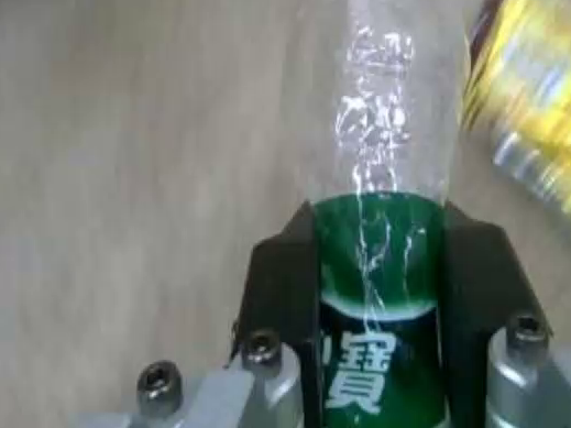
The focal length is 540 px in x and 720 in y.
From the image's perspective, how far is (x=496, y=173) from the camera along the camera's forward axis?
24.8cm

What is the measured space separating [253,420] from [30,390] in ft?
0.699

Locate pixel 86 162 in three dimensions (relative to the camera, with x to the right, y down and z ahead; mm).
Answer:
(-103, -21, 291)

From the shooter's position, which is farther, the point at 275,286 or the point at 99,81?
the point at 99,81

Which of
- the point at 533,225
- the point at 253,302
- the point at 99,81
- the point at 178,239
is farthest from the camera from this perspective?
the point at 99,81

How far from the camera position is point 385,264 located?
11.5 centimetres

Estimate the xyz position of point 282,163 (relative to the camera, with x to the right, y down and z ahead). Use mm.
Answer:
(-1, -19, 270)

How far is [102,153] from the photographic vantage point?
0.956ft

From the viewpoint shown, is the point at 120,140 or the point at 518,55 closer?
the point at 518,55

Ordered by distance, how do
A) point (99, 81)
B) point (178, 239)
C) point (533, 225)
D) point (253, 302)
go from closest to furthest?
point (253, 302) → point (533, 225) → point (178, 239) → point (99, 81)

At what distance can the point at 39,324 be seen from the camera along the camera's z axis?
0.886 feet

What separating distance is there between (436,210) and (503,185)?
0.467 ft

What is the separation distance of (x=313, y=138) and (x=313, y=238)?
1.9cm

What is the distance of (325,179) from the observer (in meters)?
0.126

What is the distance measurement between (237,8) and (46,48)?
0.112m

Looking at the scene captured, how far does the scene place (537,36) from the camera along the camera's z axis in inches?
9.46

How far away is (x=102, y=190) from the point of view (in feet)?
0.934

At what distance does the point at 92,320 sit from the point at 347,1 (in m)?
0.185

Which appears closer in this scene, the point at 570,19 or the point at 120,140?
the point at 570,19

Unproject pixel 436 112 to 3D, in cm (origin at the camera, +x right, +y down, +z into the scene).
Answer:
(3.6, -1.8, 12.7)

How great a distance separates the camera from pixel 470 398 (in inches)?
3.87

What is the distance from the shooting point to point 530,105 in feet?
0.776
